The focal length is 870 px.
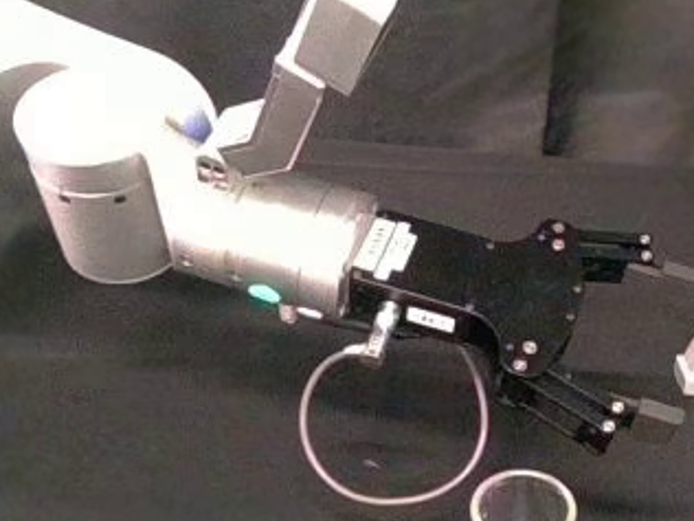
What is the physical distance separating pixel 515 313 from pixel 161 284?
28.5 centimetres

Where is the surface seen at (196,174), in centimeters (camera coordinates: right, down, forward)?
(-6.1, -3.5, 37.0)

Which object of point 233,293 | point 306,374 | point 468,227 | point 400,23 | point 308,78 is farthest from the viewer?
point 400,23

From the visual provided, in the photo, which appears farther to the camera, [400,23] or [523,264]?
[400,23]

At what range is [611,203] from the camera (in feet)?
2.345

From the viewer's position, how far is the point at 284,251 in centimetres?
37.0

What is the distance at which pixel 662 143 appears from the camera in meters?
0.804

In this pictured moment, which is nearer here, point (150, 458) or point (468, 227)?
point (150, 458)

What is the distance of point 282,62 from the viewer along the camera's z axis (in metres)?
0.296

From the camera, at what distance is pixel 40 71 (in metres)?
0.414

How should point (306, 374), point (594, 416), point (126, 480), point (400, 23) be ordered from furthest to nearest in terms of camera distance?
point (400, 23)
point (306, 374)
point (126, 480)
point (594, 416)

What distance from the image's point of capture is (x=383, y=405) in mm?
470

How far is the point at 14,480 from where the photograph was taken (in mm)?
417

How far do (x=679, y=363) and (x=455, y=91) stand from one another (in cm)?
36.8

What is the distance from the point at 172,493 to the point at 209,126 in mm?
173

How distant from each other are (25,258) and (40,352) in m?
0.109

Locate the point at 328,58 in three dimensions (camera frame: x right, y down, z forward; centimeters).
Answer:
(-0.5, -6.4, 28.3)

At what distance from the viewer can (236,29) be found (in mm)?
783

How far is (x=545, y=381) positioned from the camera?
1.130 ft

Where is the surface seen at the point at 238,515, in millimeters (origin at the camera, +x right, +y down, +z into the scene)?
(-49, 118, 400)

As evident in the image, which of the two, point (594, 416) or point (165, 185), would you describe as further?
point (165, 185)

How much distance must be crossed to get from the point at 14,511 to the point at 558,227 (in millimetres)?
277

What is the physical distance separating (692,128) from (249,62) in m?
0.413
